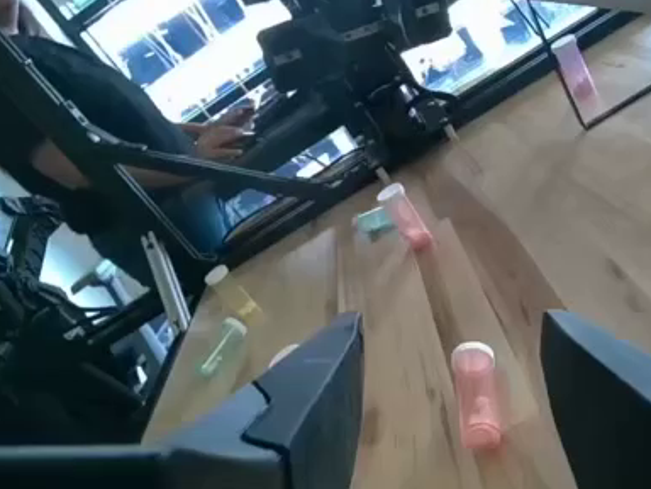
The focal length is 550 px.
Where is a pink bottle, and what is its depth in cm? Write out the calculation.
Pixel: (472, 357)
Opposite edges: (471, 341), (481, 448)
Size in pixels = √((481 − 471)² + (448 − 341)²) = 107 px
Physical size ≈ 6.5 cm
Distance from the camera = focal length × physical size / size in pixels = 550 × 6.5 / 107 = 33.4 cm
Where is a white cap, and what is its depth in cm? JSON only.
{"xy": [219, 272], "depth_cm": 65.3}
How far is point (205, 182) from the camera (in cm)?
81.4
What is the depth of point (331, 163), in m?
0.855
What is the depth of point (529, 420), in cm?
30.4
